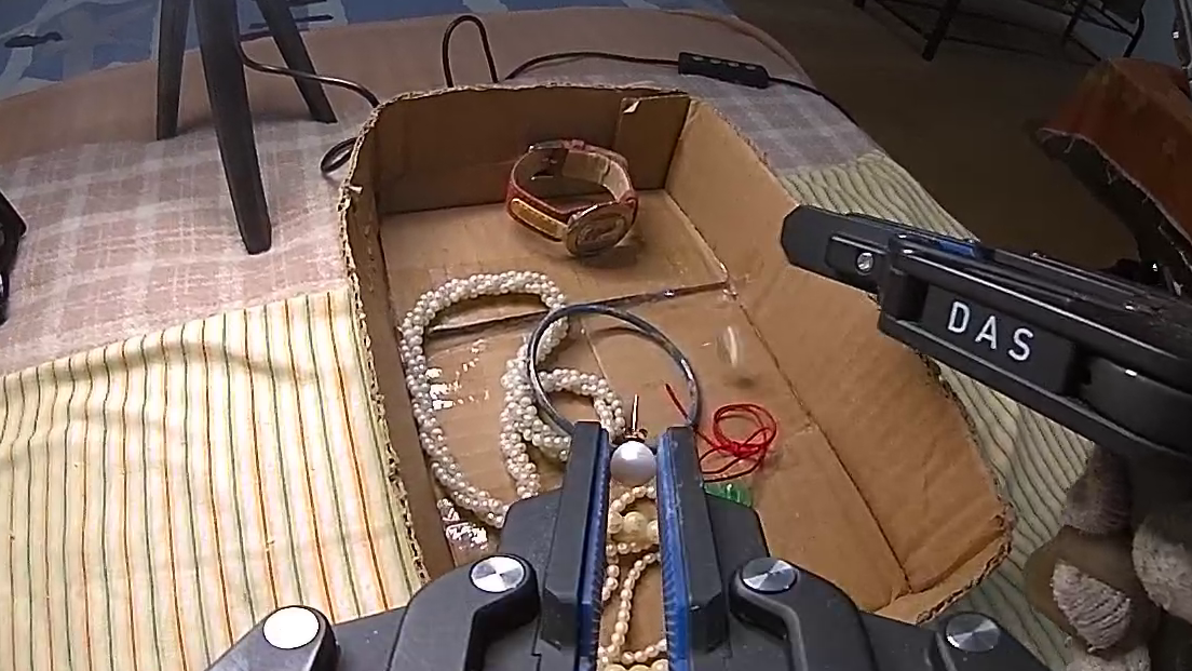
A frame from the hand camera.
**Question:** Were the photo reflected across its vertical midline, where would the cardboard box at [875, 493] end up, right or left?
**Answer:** left

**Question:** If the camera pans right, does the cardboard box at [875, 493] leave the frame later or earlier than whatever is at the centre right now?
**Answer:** later

